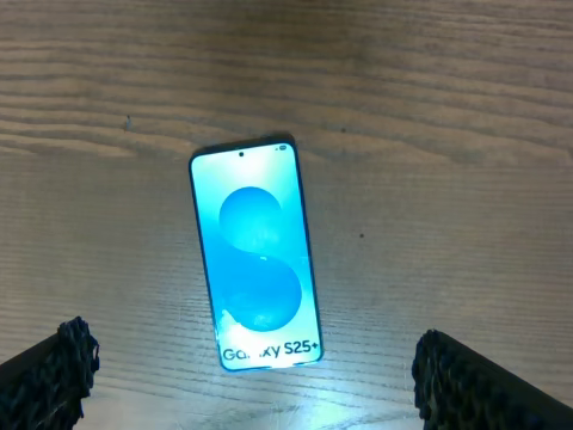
What is the true length of the phone, not its size in pixels?
=> 160 mm
Tell me how wide the phone is.
=> 74 mm
Find the distance between the phone and the camera.
=> 264 mm
